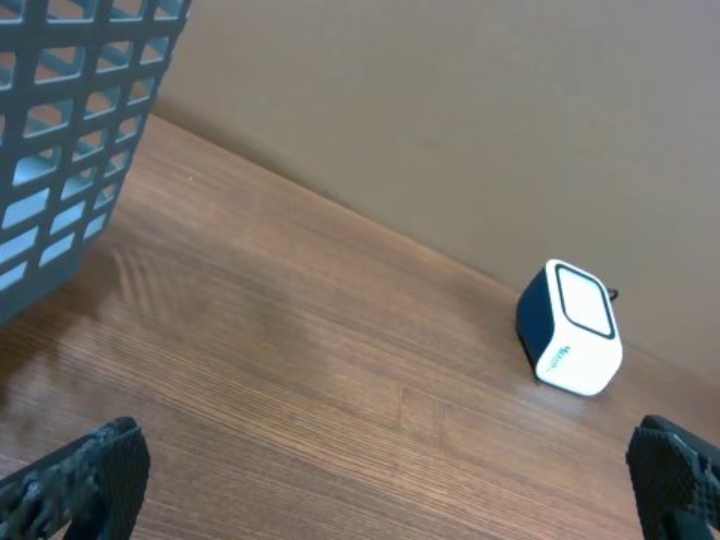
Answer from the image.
Compared with the fingertips, the grey plastic basket at (57, 77) sits off to the side by 12.8 centimeters left.
In the wrist camera image, the vertical offset of the grey plastic basket at (57, 77) from the gripper's pointing line is 5.8 centimeters up.
The grey plastic basket at (57, 77) lies at roughly 18.7 centimeters from the camera.
